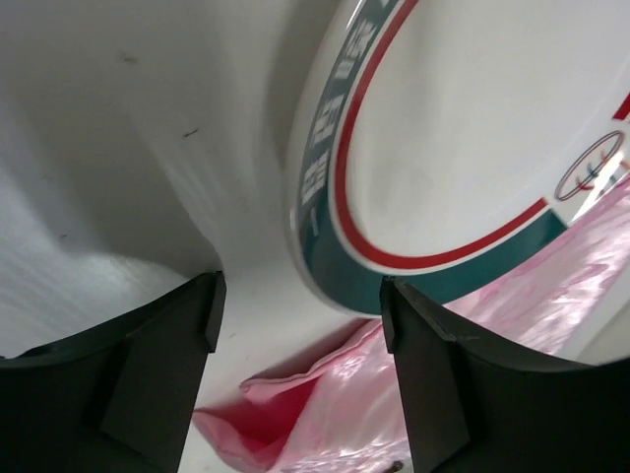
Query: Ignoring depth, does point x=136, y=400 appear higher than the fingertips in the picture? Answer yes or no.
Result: No.
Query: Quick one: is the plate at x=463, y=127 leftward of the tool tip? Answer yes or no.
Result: No.
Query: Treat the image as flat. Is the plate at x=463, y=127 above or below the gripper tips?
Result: Above.
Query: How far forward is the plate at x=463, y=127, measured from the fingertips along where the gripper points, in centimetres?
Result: 4.7
